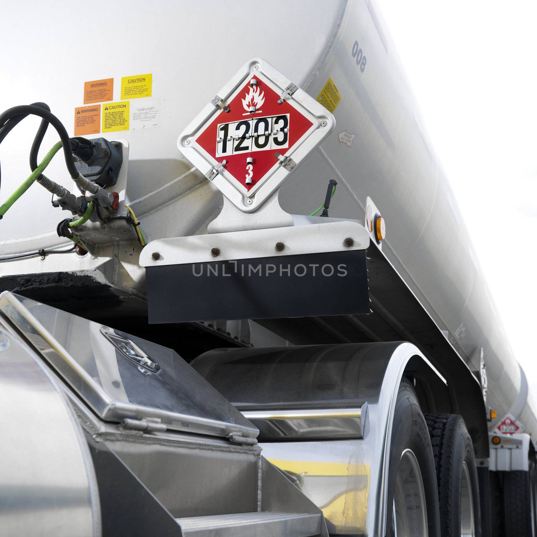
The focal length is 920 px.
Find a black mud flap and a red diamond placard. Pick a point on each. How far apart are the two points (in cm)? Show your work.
Black mud flap: at (260, 288), depth ~ 250.4 cm
Red diamond placard: at (253, 132), depth ~ 263.7 cm
Difference in the image plane ~ 44.5 cm
Depth difference = 263.7 - 250.4 = 13.3 cm
Total distance = sqrt(difference in the image plane**2 + depth difference**2) = sqrt(44.5**2 + 13.3**2) = 46.4 cm
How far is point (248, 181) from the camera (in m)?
2.602
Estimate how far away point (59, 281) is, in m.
2.663
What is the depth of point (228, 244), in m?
2.539
